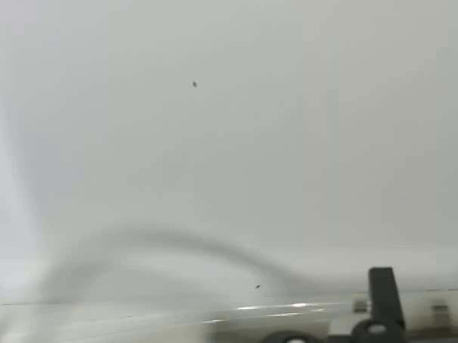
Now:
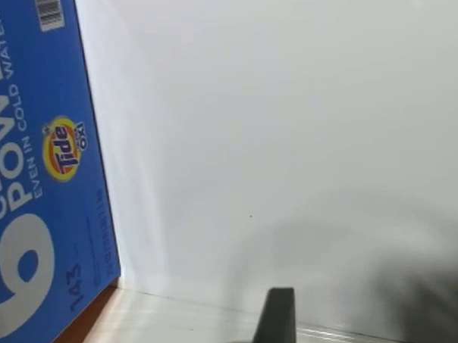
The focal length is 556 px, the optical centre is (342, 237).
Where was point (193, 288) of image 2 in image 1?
[100, 272]
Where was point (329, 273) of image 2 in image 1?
[361, 178]
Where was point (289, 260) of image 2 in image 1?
[281, 166]
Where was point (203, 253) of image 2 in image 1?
[107, 190]
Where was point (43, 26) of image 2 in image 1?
out of view
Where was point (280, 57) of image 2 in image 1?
out of view
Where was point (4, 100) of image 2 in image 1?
out of view
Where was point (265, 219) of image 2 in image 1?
[221, 85]
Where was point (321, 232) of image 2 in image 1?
[337, 90]
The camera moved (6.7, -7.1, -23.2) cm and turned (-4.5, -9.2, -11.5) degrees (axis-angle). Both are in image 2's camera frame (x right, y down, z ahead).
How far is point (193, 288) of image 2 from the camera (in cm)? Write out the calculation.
Match in image 1: (100, 272)
Lens distortion: small
Corrected for the turn = (100, 272) rotated by (4.5, 9.2, 11.5) degrees = (202, 190)
Shift in y = 190 - 288 = -98 px
Pixels from centre = 190 - 237 = -47 px
Depth = (focal length * move down - pixels from centre * move ahead) / shift = (556 * (-7.1) - (-47) * (-23.2)) / (-98) = (-3947.6 - 1090.4) / (-98) = -5038 / (-98) = 51.4 cm
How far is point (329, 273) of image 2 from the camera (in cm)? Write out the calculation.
Match in image 1: (361, 178)
Lens distortion: small
Corrected for the turn = (361, 178) rotated by (4.5, 9.2, 11.5) degrees = (468, 146)
Shift in x = 468 - 329 = 139 px
Pixels from centre = 468 - 342 = 126 px
Depth = (focal length * move right - pixels from centre * move ahead) / shift = (556 * 6.7 - 126 * (-23.2)) / 139 = (3725.2 - (-2923.2)) / 139 = 6648.4 / 139 = 47.8 cm
